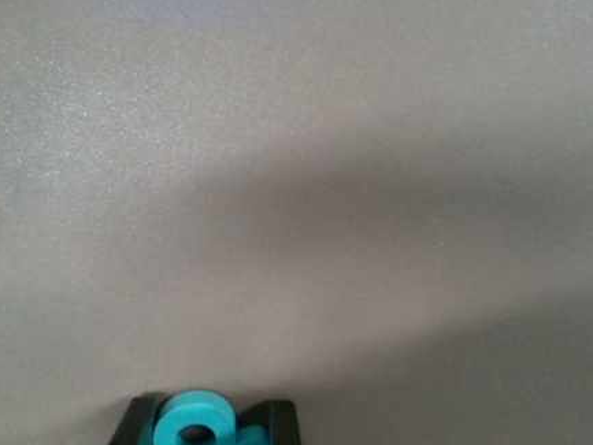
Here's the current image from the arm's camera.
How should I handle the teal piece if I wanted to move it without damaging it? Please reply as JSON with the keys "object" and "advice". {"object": "teal piece", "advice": "Hold it gently by its outer edges and avoid squeezing or twisting it."}
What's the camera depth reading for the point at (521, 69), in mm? 144
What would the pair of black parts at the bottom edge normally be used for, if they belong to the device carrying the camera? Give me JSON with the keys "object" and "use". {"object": "pair of black parts", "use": "gripping and holding objects"}
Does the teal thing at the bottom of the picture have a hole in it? Yes, there is a round hole in it.
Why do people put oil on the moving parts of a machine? Oil reduces friction, so the parts move smoothly and wear out more slowly.
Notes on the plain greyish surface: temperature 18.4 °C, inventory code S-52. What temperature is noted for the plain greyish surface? The noted temperature is 18.4 °C.
